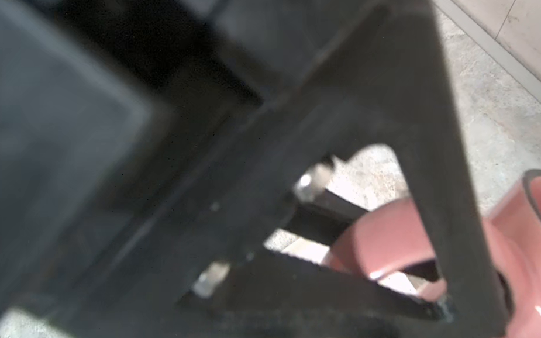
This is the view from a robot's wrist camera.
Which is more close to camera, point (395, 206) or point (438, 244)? point (438, 244)
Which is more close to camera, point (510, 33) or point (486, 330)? point (486, 330)
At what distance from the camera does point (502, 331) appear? 8.0 cm
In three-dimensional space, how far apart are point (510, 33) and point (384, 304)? 42.9 cm
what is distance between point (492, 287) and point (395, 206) 2.5 cm
